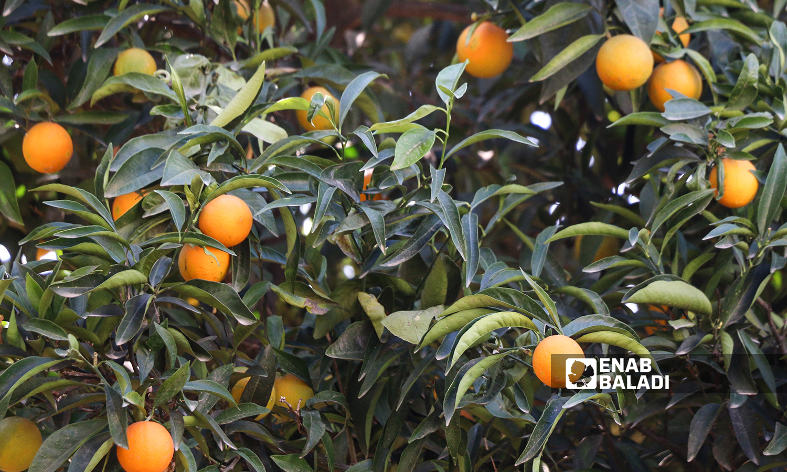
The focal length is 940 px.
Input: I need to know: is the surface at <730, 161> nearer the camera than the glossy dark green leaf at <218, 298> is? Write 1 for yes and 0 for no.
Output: 0
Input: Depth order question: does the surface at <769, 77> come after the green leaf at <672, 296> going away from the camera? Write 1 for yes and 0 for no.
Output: 1
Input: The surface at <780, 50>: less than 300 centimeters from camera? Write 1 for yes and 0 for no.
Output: 1
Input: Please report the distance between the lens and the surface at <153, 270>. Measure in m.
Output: 1.021 meters
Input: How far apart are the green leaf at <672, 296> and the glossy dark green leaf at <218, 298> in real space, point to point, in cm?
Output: 52.2 centimeters
